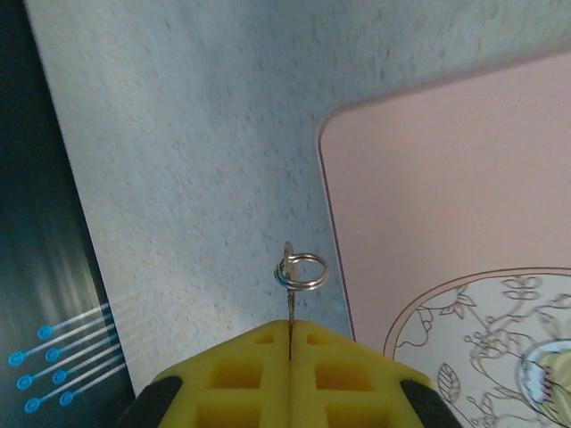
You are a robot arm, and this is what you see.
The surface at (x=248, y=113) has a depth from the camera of 27.6cm.
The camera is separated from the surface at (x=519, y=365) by 12.0cm.
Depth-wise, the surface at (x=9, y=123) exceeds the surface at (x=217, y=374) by 39.3cm.
